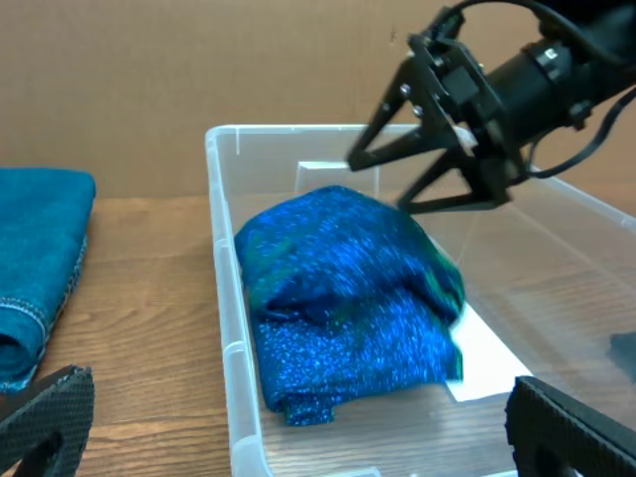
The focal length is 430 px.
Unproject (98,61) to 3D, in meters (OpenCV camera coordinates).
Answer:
(-0.259, -0.209, 0.495)

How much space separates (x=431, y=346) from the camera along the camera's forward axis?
0.28 metres

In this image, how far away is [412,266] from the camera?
297 millimetres

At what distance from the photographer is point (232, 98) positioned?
55.5 centimetres

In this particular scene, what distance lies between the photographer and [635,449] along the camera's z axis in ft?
0.21

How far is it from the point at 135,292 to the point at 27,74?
30.4cm

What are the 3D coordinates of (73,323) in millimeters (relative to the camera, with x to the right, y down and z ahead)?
(-207, 72, 353)

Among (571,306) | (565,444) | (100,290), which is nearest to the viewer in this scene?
(565,444)

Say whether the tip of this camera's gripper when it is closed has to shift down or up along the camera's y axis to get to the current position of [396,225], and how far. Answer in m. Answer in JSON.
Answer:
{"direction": "up", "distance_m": 0.043}

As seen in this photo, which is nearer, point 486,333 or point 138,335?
point 138,335

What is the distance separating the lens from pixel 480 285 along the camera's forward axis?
0.45 meters

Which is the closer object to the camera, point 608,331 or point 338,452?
point 338,452

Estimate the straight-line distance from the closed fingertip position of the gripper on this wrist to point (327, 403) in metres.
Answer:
0.18

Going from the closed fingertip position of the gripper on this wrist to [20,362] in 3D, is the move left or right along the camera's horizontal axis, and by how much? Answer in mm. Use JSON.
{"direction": "left", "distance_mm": 193}

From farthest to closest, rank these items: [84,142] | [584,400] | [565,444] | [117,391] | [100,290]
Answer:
[84,142], [100,290], [584,400], [117,391], [565,444]

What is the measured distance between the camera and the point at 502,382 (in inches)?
13.12

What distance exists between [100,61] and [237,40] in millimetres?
165

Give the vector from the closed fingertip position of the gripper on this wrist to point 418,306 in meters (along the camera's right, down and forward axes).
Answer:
(0.073, 0.012, 0.201)

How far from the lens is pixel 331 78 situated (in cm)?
57.7

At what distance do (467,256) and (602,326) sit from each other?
0.15 metres

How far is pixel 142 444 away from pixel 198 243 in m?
0.25

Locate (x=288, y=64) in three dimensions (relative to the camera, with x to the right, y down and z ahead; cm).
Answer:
(-3.9, -22.5, 55.3)

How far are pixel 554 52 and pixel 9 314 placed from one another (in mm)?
381

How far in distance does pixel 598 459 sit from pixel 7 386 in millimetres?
334

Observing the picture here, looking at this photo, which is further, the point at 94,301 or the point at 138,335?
the point at 94,301

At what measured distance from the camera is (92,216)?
20.57 inches

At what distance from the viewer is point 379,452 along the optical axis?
0.27m
